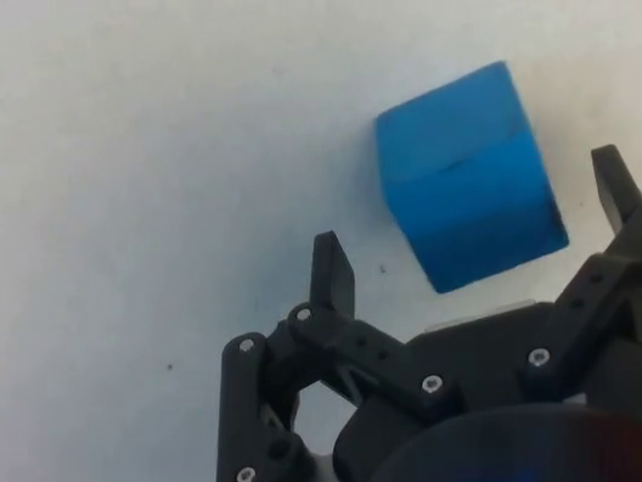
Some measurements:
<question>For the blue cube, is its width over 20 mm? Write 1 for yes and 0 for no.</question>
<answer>1</answer>
